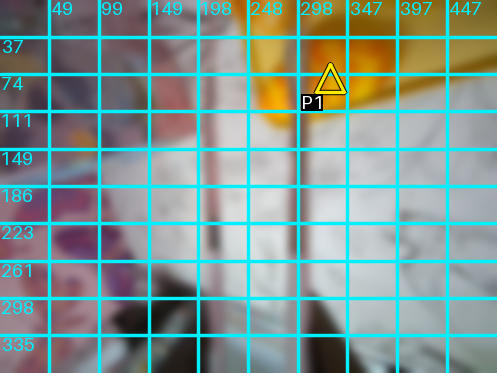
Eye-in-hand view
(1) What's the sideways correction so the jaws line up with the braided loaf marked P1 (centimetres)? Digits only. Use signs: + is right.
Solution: 6
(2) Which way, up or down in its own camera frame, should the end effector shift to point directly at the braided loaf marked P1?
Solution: up
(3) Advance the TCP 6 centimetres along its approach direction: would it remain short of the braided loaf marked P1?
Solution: yes
